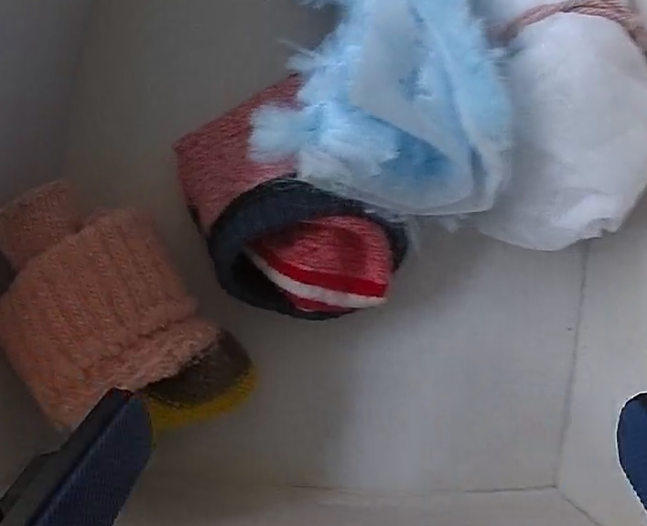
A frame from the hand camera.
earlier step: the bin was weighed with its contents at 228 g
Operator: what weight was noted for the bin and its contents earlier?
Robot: it was noted as 228 g.
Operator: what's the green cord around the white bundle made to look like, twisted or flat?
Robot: the cord looks twisted, but it's pinkish rather than green.
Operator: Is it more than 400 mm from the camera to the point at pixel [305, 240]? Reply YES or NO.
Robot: NO
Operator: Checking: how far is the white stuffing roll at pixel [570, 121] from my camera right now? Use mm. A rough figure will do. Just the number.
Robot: 126
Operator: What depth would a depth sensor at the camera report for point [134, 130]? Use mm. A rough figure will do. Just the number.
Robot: 178
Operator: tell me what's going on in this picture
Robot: a few soft items sit in a pale bin, including a peach knitted bundle, a rolled red and navy knit piece, a fluffy light blue thing and a white bundle tied with a pinkish cord. the tips of a dark blue gripper show at the lower left and right edges, and it isn't holding anything.
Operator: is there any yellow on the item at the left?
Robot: yes, along its lower edge
